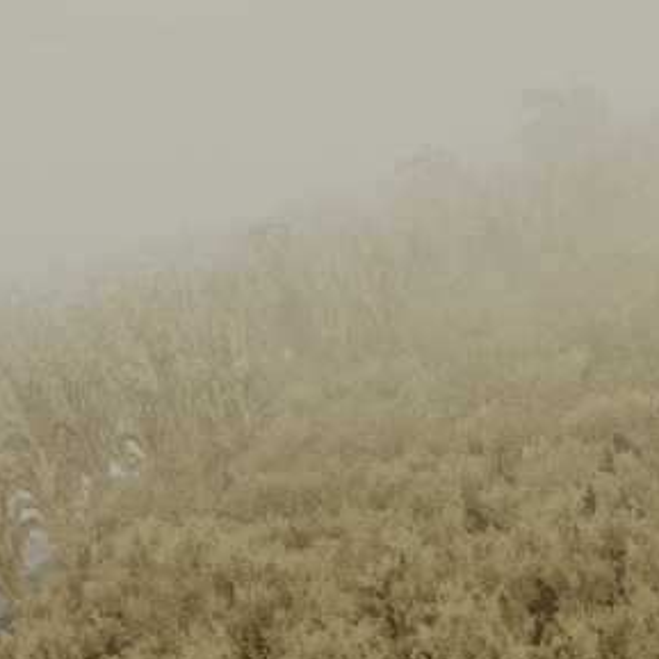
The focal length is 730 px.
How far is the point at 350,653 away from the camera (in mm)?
4140

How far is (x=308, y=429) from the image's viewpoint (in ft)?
27.0

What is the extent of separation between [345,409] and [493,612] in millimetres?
4462

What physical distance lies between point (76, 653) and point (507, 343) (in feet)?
19.7

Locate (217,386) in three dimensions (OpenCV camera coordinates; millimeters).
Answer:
(-1310, 664, 8195)

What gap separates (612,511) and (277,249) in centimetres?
956

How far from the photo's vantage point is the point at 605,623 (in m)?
4.19

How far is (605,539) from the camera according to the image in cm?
534

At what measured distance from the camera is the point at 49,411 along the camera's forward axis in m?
8.45

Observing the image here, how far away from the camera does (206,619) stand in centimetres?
517

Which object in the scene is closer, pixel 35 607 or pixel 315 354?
pixel 35 607

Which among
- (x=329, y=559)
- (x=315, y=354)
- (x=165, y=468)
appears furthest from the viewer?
(x=315, y=354)

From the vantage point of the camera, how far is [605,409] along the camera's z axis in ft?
22.4

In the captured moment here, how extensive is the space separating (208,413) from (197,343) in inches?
33.7

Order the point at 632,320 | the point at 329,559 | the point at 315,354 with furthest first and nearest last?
the point at 315,354 > the point at 632,320 > the point at 329,559

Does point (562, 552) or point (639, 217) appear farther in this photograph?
point (639, 217)

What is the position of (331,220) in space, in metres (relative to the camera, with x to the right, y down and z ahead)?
(-0.06, -3.07, 20.96)

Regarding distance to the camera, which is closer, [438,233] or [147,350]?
[147,350]

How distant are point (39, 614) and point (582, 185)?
1349cm

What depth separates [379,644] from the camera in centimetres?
454

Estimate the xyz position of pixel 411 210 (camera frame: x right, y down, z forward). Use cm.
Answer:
(182, -276, 1763)

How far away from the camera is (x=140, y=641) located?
4.82 m

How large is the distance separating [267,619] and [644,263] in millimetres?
8251
